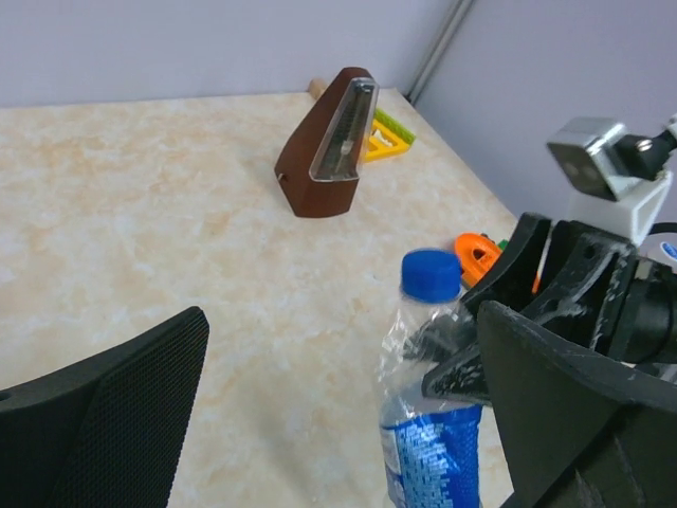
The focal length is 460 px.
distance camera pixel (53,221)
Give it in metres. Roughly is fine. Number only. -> 0.51
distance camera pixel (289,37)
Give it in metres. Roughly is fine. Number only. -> 0.74
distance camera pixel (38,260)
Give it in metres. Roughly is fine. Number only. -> 0.47
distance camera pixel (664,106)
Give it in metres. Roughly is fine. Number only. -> 0.68
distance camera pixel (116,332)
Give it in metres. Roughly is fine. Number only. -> 0.46
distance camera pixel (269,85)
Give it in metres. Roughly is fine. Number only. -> 0.80
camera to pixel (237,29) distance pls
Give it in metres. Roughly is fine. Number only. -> 0.68
